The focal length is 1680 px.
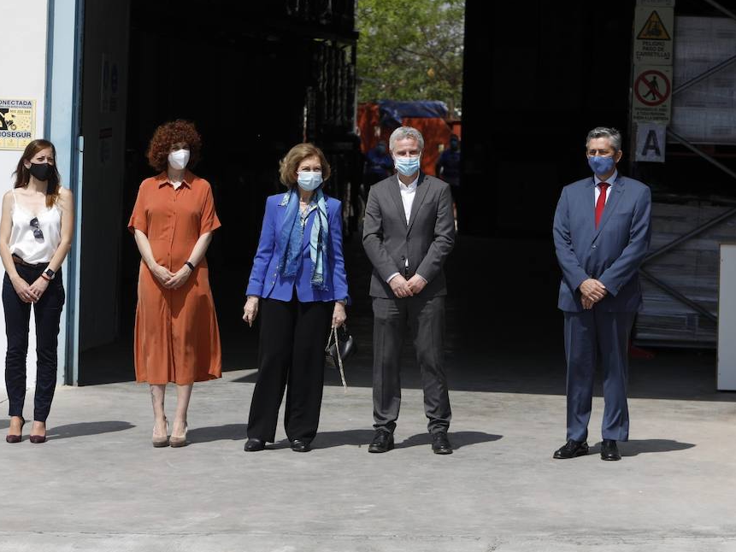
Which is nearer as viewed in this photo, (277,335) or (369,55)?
(277,335)

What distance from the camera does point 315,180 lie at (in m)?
10.6

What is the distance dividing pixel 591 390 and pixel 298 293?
1.94m

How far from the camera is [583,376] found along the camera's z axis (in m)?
10.6

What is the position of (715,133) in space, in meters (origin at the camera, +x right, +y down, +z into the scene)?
(3.39, -1.39, 16.58)

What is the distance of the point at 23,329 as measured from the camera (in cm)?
1073

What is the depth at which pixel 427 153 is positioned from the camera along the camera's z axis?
49000mm

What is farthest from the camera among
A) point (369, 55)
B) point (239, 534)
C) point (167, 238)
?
point (369, 55)

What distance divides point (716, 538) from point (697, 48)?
8.99 meters

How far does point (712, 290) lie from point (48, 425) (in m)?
7.58

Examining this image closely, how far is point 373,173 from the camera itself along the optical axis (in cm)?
3716

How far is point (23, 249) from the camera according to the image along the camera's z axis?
1070cm

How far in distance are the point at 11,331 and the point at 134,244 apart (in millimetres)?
10415

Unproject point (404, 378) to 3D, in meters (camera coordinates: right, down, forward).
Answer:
(0.31, 0.88, 14.30)

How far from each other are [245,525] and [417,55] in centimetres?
6523

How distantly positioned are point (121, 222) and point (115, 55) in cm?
170

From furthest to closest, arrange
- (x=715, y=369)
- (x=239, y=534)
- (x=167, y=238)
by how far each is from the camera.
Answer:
(x=715, y=369) > (x=167, y=238) > (x=239, y=534)

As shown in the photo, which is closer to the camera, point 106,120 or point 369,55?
point 106,120

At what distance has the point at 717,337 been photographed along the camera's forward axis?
14.6 meters

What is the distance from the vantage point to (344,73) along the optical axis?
37.0 metres

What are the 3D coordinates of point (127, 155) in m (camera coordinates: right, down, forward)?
(-2.99, -1.50, 20.87)

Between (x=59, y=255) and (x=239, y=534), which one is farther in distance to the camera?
(x=59, y=255)

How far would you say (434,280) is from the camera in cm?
1072
